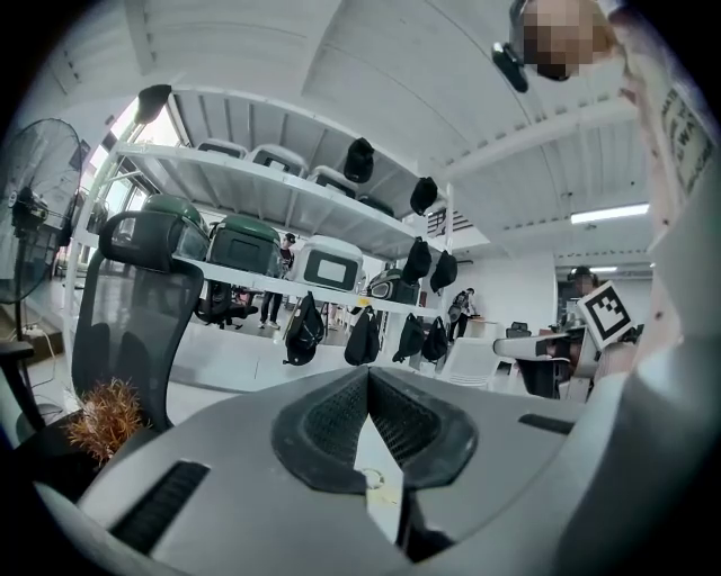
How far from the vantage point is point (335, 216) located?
884mm

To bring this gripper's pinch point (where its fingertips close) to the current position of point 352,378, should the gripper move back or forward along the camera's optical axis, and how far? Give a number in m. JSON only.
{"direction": "back", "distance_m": 0.020}

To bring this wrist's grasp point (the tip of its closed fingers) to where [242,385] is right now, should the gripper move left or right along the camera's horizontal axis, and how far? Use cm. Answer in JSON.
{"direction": "left", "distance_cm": 46.2}

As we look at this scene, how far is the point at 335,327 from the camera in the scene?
156.20 inches

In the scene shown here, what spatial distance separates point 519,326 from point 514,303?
0.878m

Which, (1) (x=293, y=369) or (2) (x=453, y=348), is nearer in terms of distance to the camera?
(1) (x=293, y=369)

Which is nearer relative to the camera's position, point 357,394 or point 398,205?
point 357,394

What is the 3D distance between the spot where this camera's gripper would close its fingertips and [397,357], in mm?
768

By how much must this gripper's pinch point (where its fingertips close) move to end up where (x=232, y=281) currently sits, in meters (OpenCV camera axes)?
(-0.457, -0.068, 0.389)

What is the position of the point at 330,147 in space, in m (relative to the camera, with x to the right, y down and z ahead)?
(-0.196, -0.818, 0.834)

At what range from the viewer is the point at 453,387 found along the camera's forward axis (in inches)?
2.91

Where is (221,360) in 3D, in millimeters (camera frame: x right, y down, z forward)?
(-611, 321, 570)

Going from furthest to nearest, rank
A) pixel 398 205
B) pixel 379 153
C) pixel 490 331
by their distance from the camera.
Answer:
1. pixel 490 331
2. pixel 398 205
3. pixel 379 153

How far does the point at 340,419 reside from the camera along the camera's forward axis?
75 millimetres

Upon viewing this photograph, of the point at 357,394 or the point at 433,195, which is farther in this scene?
the point at 433,195

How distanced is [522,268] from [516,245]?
1.810ft

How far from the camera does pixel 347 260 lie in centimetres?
78.7

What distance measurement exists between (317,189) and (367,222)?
32.9 cm

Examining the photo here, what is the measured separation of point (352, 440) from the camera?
82 millimetres

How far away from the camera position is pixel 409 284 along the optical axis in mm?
893

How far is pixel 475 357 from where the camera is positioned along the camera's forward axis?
0.997 metres

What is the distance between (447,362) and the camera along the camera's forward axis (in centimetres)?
104.9

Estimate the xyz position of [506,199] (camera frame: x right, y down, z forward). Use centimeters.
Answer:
(221.8, -134.8, 202.2)

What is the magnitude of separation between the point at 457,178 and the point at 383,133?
107.9 cm

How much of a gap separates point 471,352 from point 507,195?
2.490 meters

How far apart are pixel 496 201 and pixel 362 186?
94.53 inches

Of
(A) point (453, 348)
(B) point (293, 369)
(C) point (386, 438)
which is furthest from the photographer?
(A) point (453, 348)
